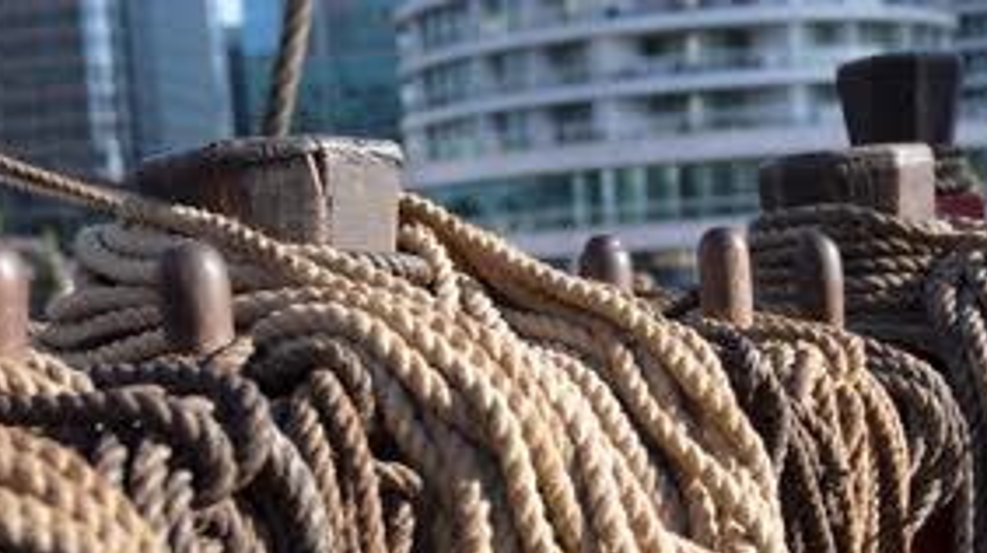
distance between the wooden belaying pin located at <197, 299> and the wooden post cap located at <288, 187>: 0.30 metres
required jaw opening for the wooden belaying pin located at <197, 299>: 0.05 metres
